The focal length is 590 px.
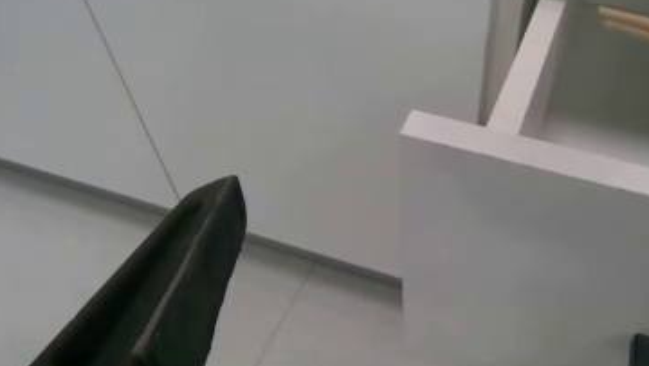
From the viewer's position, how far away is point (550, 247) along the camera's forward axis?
0.870 ft

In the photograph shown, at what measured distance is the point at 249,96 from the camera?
549 millimetres

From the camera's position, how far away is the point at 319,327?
0.72m

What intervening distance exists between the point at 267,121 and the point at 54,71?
9.32 inches

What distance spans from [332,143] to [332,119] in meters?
0.03

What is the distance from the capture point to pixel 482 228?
276 millimetres

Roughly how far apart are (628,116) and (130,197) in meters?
0.58

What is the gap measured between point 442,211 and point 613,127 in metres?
0.27

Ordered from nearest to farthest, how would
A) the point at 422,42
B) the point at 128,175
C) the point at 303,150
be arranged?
the point at 422,42 < the point at 303,150 < the point at 128,175

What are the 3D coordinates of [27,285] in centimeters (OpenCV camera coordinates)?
(-37.1, 13.2, 81.6)

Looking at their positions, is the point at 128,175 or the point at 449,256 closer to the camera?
the point at 449,256

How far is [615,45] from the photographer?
543mm

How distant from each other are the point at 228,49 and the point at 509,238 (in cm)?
32.5

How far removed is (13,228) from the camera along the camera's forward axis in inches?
34.73

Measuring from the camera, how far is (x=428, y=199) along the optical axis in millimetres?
278

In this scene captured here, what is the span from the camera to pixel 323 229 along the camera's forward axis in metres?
0.64

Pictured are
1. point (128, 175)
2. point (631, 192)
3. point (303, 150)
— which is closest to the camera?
point (631, 192)

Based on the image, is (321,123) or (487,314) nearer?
(487,314)

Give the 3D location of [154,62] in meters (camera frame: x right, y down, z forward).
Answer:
(-0.149, -0.108, 0.571)

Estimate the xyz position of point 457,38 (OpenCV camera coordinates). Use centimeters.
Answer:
(9.2, -10.1, 41.0)

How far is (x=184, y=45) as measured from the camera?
538 millimetres

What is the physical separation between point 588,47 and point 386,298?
379 mm

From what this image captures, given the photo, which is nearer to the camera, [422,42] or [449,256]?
[449,256]
